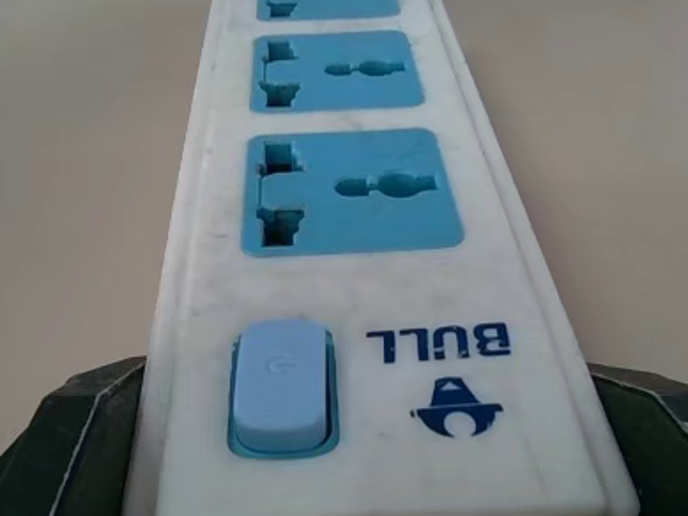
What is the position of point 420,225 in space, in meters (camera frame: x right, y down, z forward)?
(0.011, -0.005, 0.104)

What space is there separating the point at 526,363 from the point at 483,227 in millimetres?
27

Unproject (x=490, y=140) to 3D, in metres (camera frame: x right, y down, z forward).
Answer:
(0.025, -0.020, 0.123)

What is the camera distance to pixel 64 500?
0.194 feet

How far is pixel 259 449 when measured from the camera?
0.074 meters

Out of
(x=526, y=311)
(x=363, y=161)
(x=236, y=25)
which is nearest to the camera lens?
(x=526, y=311)

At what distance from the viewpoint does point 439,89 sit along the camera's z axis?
0.135m

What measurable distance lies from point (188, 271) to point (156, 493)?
0.115ft

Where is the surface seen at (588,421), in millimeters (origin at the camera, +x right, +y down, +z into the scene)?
(27, 18, 78)

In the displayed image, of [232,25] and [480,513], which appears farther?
[232,25]

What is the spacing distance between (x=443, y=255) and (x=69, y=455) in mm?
56

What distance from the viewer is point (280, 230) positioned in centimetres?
11.0

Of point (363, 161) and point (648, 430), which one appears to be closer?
point (648, 430)

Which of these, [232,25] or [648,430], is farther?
[232,25]

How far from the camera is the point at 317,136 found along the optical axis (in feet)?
0.399

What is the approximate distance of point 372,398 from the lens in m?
0.079

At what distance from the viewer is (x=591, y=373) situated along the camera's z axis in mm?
88

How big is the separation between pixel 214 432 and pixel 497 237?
5.0cm

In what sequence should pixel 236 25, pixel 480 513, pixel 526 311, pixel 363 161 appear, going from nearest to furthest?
pixel 480 513, pixel 526 311, pixel 363 161, pixel 236 25

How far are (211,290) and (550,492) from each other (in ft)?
0.162

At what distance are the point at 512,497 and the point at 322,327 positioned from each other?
1.13 inches

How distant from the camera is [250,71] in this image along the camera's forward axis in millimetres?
142

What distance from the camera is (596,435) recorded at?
3.01 inches
